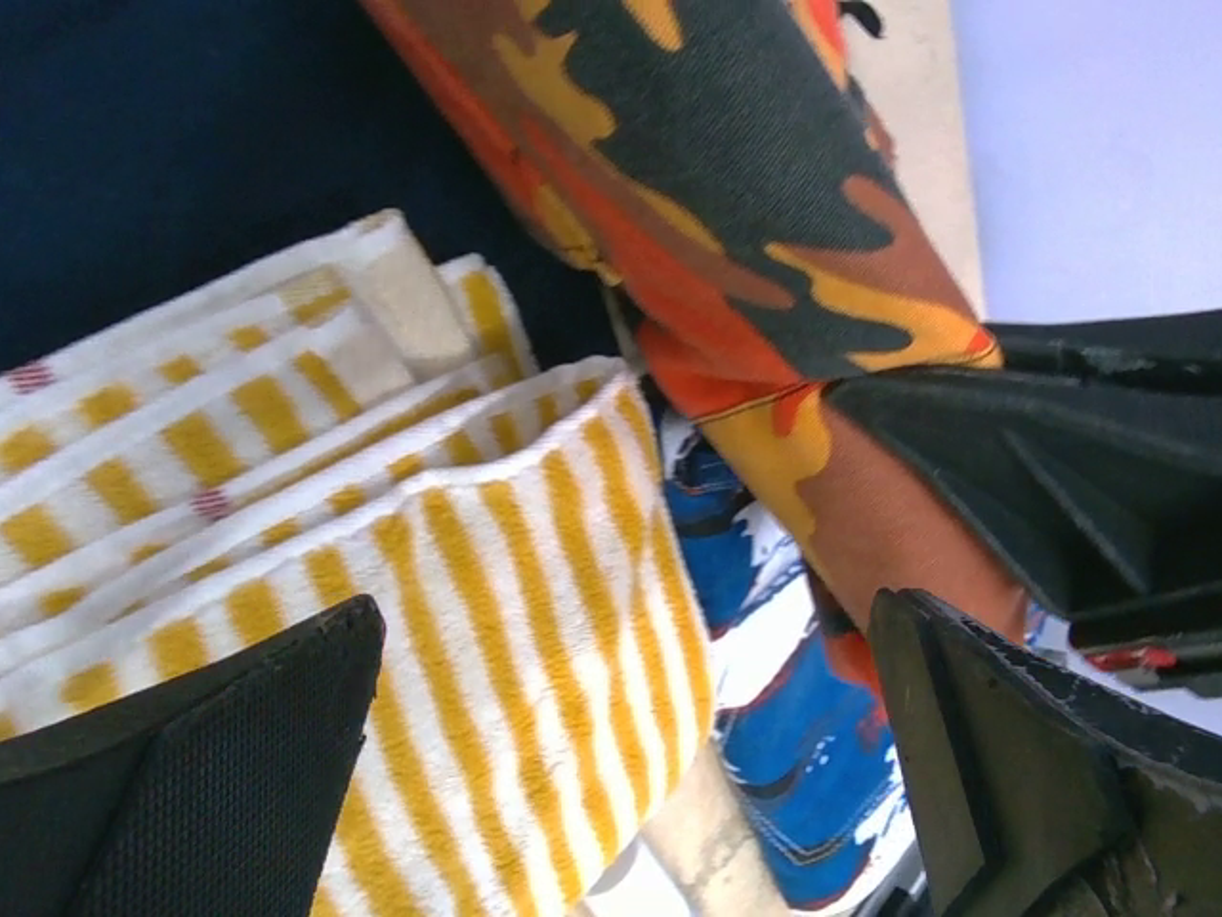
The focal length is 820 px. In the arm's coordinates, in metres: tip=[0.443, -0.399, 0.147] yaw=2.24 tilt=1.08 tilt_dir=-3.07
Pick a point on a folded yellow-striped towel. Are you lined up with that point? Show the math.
Folded yellow-striped towel: at (340, 497)
Spot straight below the gripper: (445, 562)
Gap right in the picture: about -0.022 m
Gap up in the picture: about 0.016 m
Picture right, in the arm's axes = (cos(yaw), sin(yaw)) = (cos(2.24), sin(2.24)) = (-0.620, 0.784)
Picture up, in the arm's axes = (-sin(yaw), cos(yaw)) = (-0.784, -0.620)
Move = gap right * picture right + gap up * picture up = -0.022 * (-0.620, 0.784) + 0.016 * (-0.784, -0.620) = (0.001, -0.027) m
New position = tip + move = (0.443, -0.399) + (0.001, -0.027) = (0.444, -0.426) m
Length of the move = sqrt(0.001^2 + (-0.027)^2) = 0.027 m
Lined up (within 0.02 m)? 0.027 >= 0.02, so no
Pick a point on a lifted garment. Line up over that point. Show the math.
Lifted garment: at (722, 172)
Spot straight below the gripper: (445, 562)
Gap right in the picture: about 0.005 m
Gap up in the picture: about 0.074 m
Picture right, in the arm's axes = (cos(yaw), sin(yaw)) = (cos(2.24), sin(2.24)) = (-0.620, 0.784)
Picture up, in the arm's axes = (-sin(yaw), cos(yaw)) = (-0.784, -0.620)
Move = gap right * picture right + gap up * picture up = 0.005 * (-0.620, 0.784) + 0.074 * (-0.784, -0.620) = (-0.061, -0.042) m
New position = tip + move = (0.443, -0.399) + (-0.061, -0.042) = (0.382, -0.441) m
Length of the move = sqrt((-0.061)^2 + (-0.042)^2) = 0.074 m
Lined up before the move (within 0.02 m)? 0.074 >= 0.02, so no
